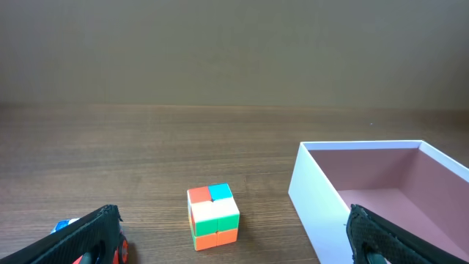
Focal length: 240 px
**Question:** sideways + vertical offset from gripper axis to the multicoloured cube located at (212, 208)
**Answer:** 2.4 centimetres left / 11.5 centimetres down

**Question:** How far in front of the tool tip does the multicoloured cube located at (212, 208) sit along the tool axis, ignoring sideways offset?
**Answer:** approximately 12.5 centimetres

